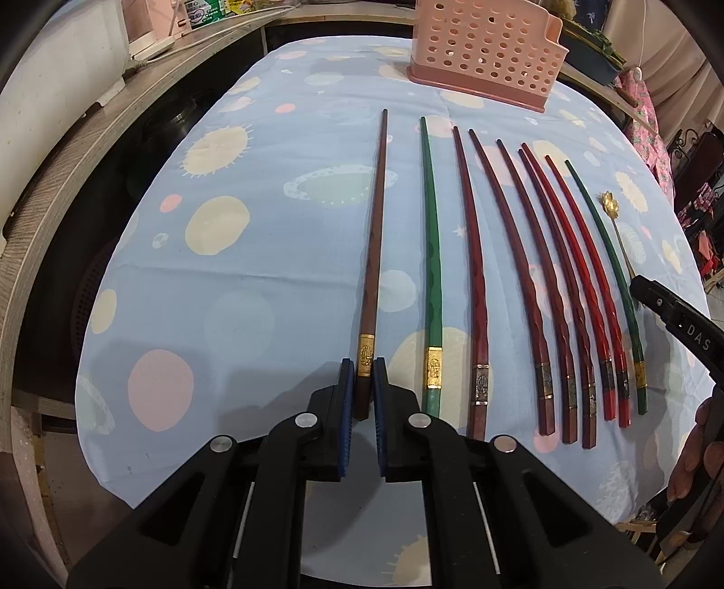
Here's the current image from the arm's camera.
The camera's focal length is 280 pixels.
Input: From this vantage point, how far off is pixel (242, 152)? Roughly is fine.
Output: approximately 7 in
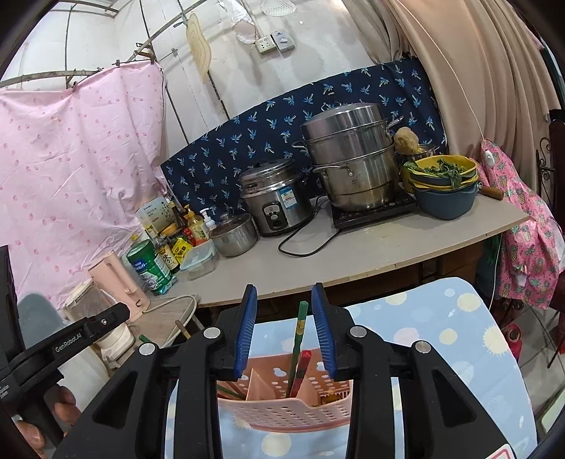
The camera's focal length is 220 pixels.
Input: From this vantage point, how far off is pixel (245, 64)? Roughly is fine.
Output: approximately 34 in
